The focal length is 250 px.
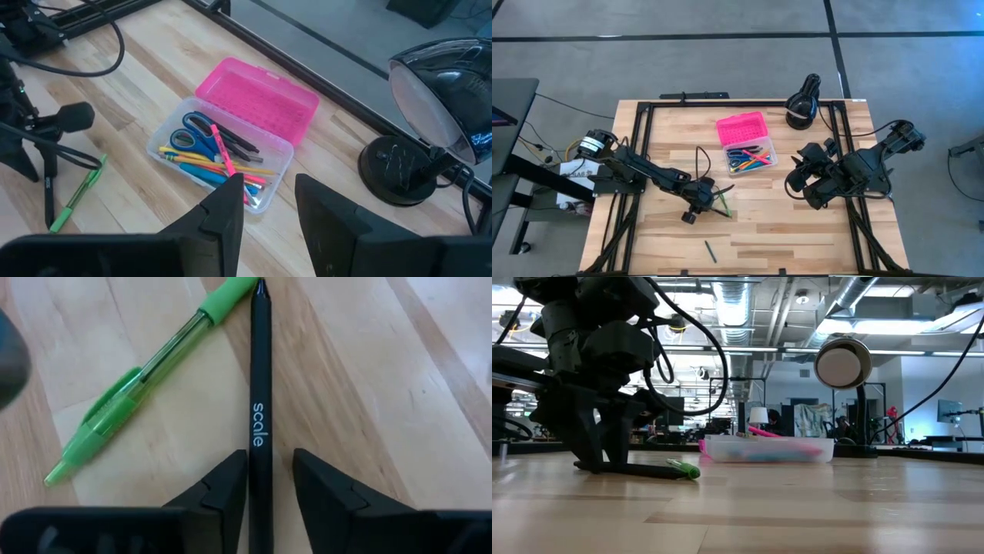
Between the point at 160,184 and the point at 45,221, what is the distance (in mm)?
163

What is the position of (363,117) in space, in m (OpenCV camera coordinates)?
(0.238, -0.046, 0.507)

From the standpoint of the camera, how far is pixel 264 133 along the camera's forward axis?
16.84 inches

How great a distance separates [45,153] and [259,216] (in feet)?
1.098

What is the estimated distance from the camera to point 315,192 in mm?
85

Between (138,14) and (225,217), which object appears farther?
(138,14)

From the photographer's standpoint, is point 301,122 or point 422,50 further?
point 301,122

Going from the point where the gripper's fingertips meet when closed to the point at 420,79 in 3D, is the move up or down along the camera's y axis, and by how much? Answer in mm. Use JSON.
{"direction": "up", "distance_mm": 71}

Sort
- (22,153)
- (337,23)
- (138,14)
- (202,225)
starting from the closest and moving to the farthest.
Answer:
(202,225) < (22,153) < (138,14) < (337,23)

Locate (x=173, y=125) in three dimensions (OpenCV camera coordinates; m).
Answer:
(-0.128, -0.025, 0.435)

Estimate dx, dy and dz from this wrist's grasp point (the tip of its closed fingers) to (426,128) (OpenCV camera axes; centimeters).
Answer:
(16.4, -2.9, 13.1)

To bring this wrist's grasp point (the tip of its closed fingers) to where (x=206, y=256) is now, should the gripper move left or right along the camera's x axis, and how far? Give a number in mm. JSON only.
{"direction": "left", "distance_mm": 18}

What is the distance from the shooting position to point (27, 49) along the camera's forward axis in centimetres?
50.9

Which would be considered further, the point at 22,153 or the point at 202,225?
the point at 22,153

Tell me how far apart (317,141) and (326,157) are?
35 mm

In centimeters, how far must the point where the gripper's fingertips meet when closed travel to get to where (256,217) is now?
29.8

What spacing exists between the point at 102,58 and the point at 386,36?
2.371 m

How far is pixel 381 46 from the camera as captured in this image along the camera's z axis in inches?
82.62

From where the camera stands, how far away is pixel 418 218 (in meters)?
0.409

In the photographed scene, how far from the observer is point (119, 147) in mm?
431

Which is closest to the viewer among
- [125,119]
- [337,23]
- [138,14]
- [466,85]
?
[466,85]

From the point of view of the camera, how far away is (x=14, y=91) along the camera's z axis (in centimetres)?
31.8

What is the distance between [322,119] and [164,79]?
0.339 m

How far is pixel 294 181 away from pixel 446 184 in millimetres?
265

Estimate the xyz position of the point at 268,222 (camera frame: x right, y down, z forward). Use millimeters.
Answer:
(34, 127, 386)

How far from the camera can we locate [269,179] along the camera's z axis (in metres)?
0.417

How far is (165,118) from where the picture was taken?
47.1 cm
